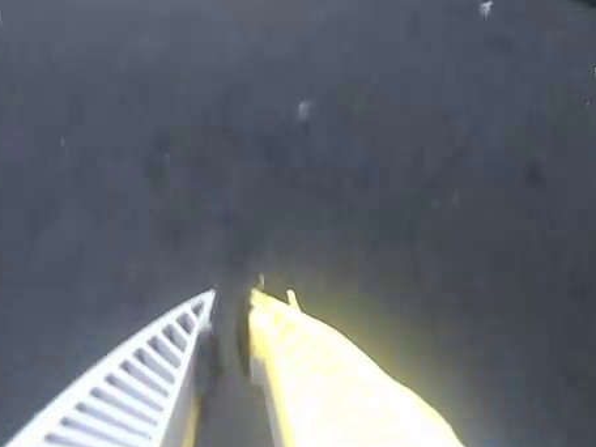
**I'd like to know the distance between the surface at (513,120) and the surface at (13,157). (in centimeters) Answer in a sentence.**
Measured in 3D, the distance from the surface at (513,120) to the surface at (13,157) is 23.7 cm.

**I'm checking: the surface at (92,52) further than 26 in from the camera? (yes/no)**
No.

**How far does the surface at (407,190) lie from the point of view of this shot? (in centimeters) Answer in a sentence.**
The camera sees the surface at (407,190) at a depth of 26.5 cm.

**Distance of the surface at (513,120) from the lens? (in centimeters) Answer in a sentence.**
Looking through the camera, the surface at (513,120) is about 30.5 cm away.

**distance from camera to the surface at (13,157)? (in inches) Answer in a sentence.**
The camera sees the surface at (13,157) at a depth of 9.7 in.

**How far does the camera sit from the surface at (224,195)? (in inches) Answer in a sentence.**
The surface at (224,195) lies at roughly 9.7 in from the camera.

